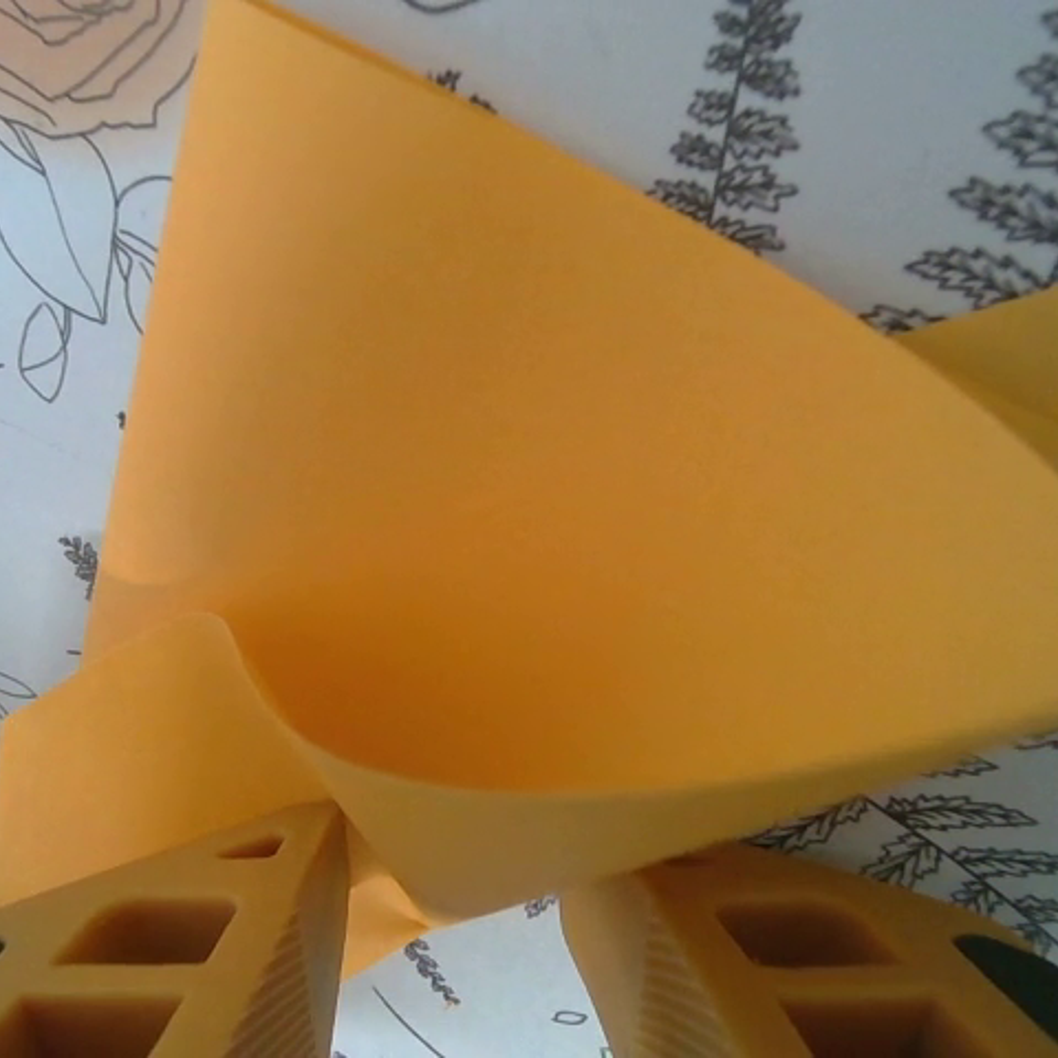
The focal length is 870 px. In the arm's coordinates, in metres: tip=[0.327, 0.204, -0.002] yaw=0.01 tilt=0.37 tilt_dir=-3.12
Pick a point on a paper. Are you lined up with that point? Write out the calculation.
Paper: pixel (547, 501)
Spot straight below the gripper: (478, 844)
Error right in the picture: about 0.007 m
Error up in the picture: about 0.043 m
Picture right, in the arm's axes = (cos(yaw), sin(yaw)) = (cos(0.01), sin(0.01)) = (1.000, 0.010)
Picture up, in the arm's axes = (-sin(yaw), cos(yaw)) = (-0.010, 1.000)
Move = error right * picture right + error up * picture up = 0.007 * (1.000, 0.010) + 0.043 * (-0.010, 1.000) = (0.007, 0.043) m
New position = tip + move = (0.327, 0.204) + (0.007, 0.043) = (0.334, 0.247) m
Distance to move = sqrt(0.007^2 + 0.043^2) = 0.044 m
Lined up (within 0.02 m)? 0.044 >= 0.02, so no
